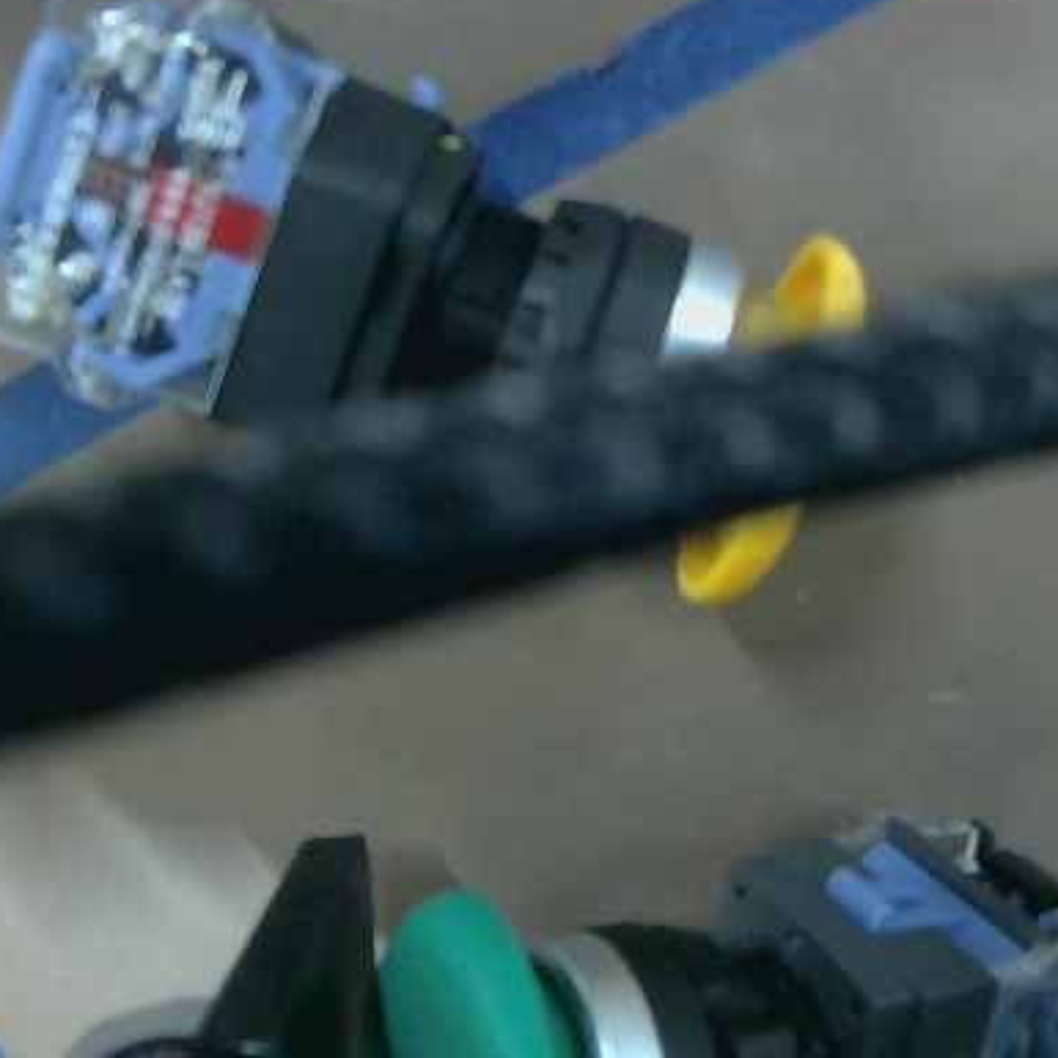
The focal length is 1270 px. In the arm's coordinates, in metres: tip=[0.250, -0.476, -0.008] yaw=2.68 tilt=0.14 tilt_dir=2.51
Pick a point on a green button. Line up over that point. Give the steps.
Green button: pixel (589, 990)
Going straight down, the gripper lands at: (749, 860)
Offset right in the picture ≈ -0.023 m
Offset up in the picture ≈ 0.009 m, ignoring height (the point only appears below the landing spot because of the viewpoint)
Picture right, in the arm's axes = (cos(yaw), sin(yaw)) = (cos(2.68), sin(2.68)) = (-0.895, 0.445)
Picture up, in the arm's axes = (-sin(yaw), cos(yaw)) = (-0.445, -0.895)
Move = offset right × picture right + offset up × picture up = -0.023 × (-0.895, 0.445) + 0.009 × (-0.445, -0.895) = (0.017, -0.018) m
New position = tip + move = (0.250, -0.476) + (0.017, -0.018) = (0.267, -0.494) m
Length of the move = √(0.017² + (-0.018)²) = 0.025 m
Lined up before the move (within 0.02 m)? 0.025 ≥ 0.02, so no
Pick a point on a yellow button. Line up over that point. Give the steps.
Yellow button: pixel (287, 262)
Going straight down, the gripper lands at: (749, 860)
Offset right in the picture ≈ -0.046 m
Offset up in the picture ≈ 0.077 m
Picture right, in the arm's axes = (cos(yaw), sin(yaw)) = (cos(2.68), sin(2.68)) = (-0.895, 0.445)
Picture up, in the arm's axes = (-sin(yaw), cos(yaw)) = (-0.445, -0.895)
Move = offset right × picture right + offset up × picture up = -0.046 × (-0.895, 0.445) + 0.077 × (-0.445, -0.895) = (0.007, -0.089) m
New position = tip + move = (0.250, -0.476) + (0.007, -0.089) = (0.257, -0.565) m
Length of the move = √(0.007² + (-0.089)²) = 0.089 m
Lined up before the move (within 0.02 m)? 0.089 ≥ 0.02, so no
